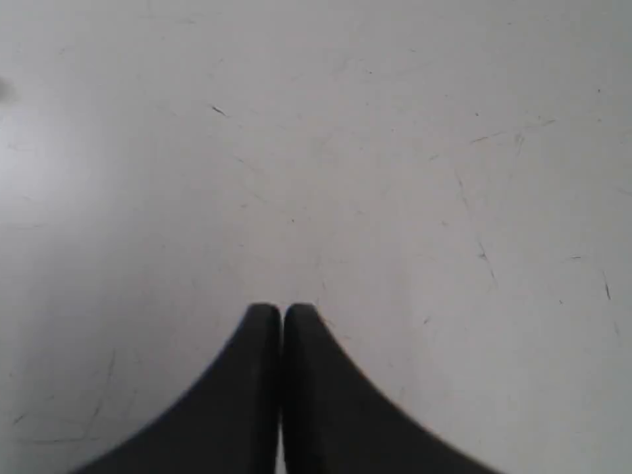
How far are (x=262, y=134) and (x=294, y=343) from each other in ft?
0.701

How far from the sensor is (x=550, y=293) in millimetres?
267

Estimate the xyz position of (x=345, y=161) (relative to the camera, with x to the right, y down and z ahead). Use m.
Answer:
(0.014, -0.037, 0.292)

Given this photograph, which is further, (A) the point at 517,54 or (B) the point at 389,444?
(A) the point at 517,54

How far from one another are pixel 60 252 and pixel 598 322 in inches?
9.68

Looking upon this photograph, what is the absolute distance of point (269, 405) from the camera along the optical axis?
85 mm

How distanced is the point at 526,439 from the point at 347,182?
13.2 cm

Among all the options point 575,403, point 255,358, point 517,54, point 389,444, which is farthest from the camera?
point 517,54

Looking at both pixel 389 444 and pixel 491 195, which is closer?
pixel 389 444

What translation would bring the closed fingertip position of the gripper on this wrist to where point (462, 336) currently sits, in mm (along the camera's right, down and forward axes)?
(69, 19, 142)

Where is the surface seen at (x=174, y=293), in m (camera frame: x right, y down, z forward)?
(-0.066, 0.027, 0.278)

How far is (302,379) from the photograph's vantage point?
0.286ft

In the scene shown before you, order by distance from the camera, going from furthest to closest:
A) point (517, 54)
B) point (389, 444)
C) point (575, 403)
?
point (517, 54)
point (575, 403)
point (389, 444)

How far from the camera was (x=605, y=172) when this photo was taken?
0.282 meters

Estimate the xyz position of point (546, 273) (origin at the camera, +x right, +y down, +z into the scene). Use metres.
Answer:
(0.100, 0.016, 0.270)

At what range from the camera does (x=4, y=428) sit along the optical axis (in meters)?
0.266

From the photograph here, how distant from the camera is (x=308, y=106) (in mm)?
302

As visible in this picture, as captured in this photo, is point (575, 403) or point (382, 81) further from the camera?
point (382, 81)

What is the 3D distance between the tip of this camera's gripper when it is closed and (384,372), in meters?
0.149

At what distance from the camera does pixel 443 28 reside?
0.309 metres

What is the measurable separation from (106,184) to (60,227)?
0.030 m

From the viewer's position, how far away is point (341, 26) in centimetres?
31.3

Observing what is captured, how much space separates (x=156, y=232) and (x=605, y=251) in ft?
0.672

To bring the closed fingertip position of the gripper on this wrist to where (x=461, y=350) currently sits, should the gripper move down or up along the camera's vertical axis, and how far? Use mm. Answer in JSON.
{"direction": "down", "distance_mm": 25}

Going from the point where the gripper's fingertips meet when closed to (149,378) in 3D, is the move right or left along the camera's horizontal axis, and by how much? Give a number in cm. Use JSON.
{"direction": "left", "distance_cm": 6.8}

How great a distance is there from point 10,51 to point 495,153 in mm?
266

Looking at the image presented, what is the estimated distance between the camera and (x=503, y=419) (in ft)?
0.832
